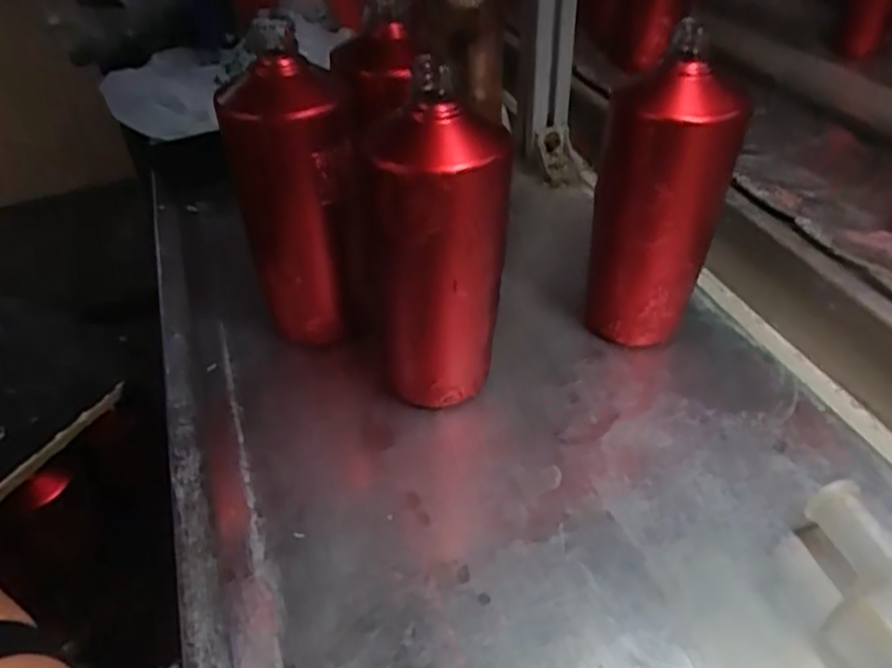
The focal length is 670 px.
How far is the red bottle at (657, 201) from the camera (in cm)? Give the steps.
Opposite edges: (701, 25), (619, 345)
True span: about 23.1 cm
Span in pixels = sqrt((701 - 619)^2 + (345 - 25)^2) = 330 px
Depth = focal length * true span / span in pixels = 670 * 23.1 / 330 = 46.9 cm
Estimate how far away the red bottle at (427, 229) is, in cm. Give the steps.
Opposite edges: (430, 53), (430, 408)
True span: about 22.1 cm
Span in pixels = 408 - 53 = 355 px
Depth = focal length * true span / span in pixels = 670 * 22.1 / 355 = 41.7 cm
